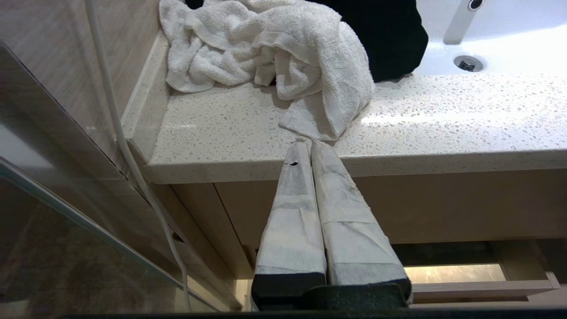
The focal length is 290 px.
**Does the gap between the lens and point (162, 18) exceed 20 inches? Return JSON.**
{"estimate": false}

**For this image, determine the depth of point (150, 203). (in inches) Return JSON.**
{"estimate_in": 13.1}

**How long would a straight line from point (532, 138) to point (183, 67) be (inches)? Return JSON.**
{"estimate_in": 16.4}

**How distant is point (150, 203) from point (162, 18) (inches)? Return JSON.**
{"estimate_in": 9.4}

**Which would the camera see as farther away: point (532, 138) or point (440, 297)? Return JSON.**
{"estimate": "point (440, 297)"}

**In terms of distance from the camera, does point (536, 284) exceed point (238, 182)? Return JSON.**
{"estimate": true}

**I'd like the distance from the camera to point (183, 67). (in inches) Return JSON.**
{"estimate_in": 14.1}

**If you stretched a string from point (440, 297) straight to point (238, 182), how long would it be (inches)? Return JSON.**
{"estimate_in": 25.5}

